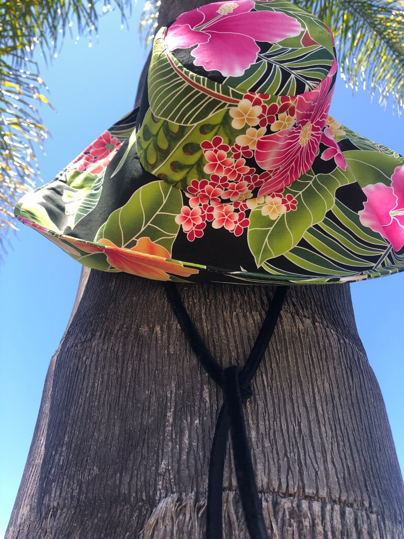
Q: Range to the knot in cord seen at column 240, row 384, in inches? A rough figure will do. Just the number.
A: 18
